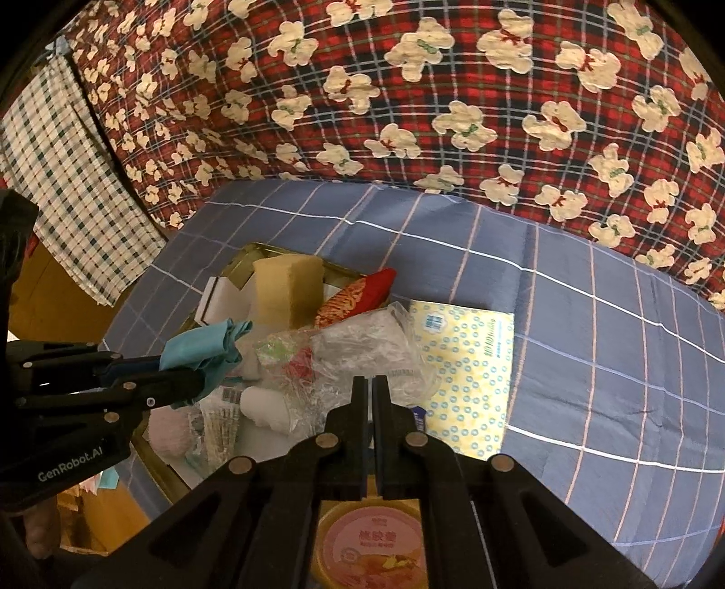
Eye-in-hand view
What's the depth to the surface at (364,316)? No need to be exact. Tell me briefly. Roughly 5 in.
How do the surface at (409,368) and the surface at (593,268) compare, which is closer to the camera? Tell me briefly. The surface at (409,368), it seems.
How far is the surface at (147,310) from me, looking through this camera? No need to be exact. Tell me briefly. Looks like 14 in.
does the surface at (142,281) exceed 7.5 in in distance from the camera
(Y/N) Y.
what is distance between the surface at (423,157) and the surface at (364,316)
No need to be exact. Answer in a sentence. I'd say 12 in.
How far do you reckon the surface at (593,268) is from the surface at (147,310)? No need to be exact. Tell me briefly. Around 27 in, point to point.
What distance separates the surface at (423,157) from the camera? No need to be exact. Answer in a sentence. That's 13 in.
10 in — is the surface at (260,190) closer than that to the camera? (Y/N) N.
